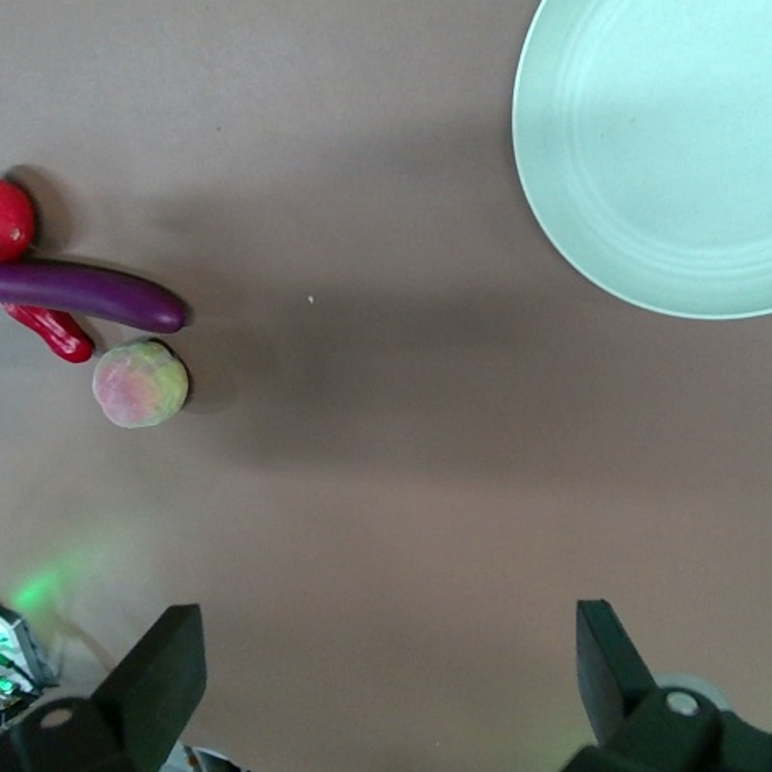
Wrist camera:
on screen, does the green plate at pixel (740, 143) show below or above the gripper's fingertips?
above
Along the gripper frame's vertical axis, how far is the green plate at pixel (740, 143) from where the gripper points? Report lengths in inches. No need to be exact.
up 7 inches
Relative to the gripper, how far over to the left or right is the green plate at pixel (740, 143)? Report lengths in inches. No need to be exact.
right 7 inches
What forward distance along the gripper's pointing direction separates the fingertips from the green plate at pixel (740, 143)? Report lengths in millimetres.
196 millimetres
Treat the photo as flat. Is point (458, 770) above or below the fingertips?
below
